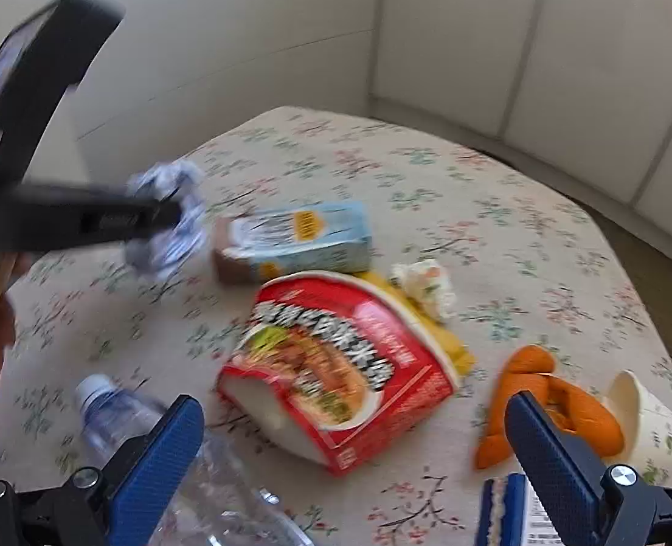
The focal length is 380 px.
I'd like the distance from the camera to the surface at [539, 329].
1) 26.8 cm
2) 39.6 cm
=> 1
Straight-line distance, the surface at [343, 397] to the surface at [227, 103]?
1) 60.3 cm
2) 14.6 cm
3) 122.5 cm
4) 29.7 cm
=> 1
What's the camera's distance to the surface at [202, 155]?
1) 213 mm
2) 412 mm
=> 2
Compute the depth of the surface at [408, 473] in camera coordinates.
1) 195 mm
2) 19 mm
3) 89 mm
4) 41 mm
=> 1
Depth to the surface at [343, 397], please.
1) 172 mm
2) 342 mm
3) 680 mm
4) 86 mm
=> 1
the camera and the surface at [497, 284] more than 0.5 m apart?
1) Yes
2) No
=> 2
